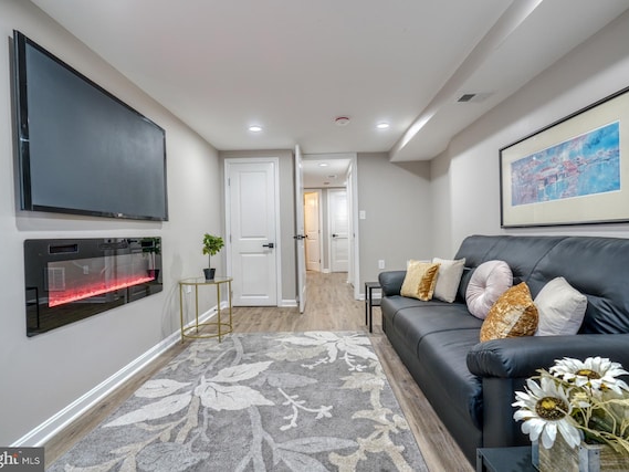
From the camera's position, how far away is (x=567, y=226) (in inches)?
73.6

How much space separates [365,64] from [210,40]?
1.03 metres

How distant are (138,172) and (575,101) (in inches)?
117

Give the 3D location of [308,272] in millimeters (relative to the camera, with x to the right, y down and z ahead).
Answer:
(-134, 951, 8037)

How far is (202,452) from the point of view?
57.1 inches

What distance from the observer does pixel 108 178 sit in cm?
208

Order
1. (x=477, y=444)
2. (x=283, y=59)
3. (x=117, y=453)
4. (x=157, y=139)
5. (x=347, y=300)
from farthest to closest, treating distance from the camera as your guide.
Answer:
1. (x=347, y=300)
2. (x=157, y=139)
3. (x=283, y=59)
4. (x=117, y=453)
5. (x=477, y=444)

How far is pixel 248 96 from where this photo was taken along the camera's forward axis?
8.63 ft

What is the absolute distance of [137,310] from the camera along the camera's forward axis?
7.97 feet

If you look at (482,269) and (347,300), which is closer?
(482,269)

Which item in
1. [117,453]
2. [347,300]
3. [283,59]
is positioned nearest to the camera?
[117,453]

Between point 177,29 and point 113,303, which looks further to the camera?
point 113,303

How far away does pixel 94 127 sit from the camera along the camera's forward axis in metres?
1.95

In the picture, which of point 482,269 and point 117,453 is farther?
point 482,269

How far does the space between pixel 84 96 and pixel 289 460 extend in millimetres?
2288

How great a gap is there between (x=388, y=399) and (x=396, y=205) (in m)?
3.23

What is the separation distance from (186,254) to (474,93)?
303cm

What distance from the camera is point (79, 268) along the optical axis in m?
1.87

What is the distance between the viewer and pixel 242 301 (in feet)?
14.4

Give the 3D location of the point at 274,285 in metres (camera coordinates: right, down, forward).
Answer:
(-0.56, 0.70, 4.37)

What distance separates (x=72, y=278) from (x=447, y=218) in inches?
153

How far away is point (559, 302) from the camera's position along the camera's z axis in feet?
4.31

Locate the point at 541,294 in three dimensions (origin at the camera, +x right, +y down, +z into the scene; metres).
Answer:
(1.11, 0.29, 1.48)
